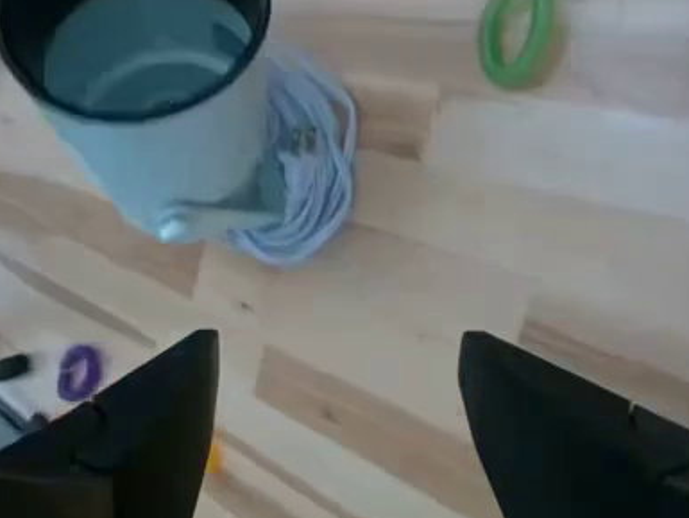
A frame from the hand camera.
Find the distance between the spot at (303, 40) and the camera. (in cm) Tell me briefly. The distance from the camera to the spot at (303, 40) is 37.8 centimeters.
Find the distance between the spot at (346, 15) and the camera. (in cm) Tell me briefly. The distance from the camera to the spot at (346, 15) is 36.3 centimeters.
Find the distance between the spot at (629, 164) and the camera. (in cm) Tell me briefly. The distance from the camera to the spot at (629, 164) is 28.6 centimeters.
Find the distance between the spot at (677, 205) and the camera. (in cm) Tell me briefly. The distance from the camera to the spot at (677, 205) is 27.6 centimeters.
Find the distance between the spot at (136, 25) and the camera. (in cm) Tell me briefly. The distance from the camera to the spot at (136, 25) is 29.2 centimeters.
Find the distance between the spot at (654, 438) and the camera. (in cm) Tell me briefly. The distance from the camera to the spot at (654, 438) is 6.9 centimeters.
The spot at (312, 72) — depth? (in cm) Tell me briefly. Measured from the camera, the spot at (312, 72) is 36.5 centimeters away.
